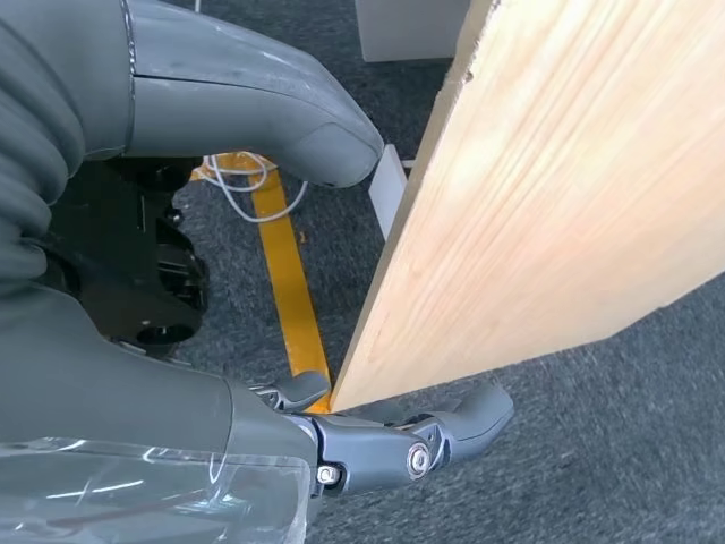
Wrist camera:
Check which of the surface at column 99, row 202 and the surface at column 588, row 485 is farther from the camera.
the surface at column 588, row 485
Check which of the surface at column 555, row 313 and the surface at column 465, row 81 is farther from the camera.
the surface at column 555, row 313
Check which of the surface at column 102, row 189 and the surface at column 559, row 62 is farther from the camera.
the surface at column 102, row 189
